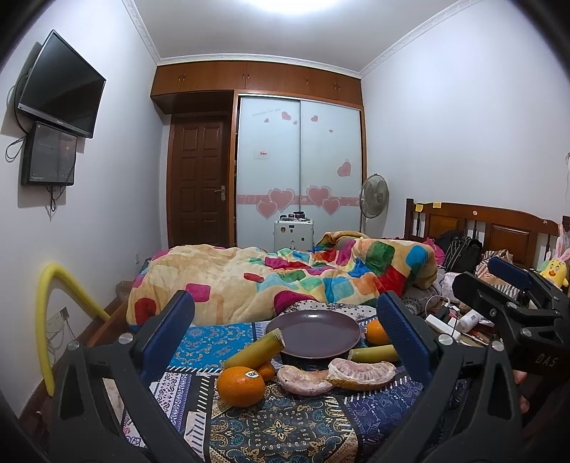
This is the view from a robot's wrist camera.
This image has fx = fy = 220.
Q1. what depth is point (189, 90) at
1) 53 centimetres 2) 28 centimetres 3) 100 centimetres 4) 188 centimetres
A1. 4

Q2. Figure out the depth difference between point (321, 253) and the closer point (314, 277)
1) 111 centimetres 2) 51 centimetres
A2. 2

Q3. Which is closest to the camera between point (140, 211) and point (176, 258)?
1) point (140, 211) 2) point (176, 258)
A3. 2

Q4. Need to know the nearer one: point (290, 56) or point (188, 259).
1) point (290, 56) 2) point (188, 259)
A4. 2

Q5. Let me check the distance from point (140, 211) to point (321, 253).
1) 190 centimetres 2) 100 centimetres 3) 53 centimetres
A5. 1

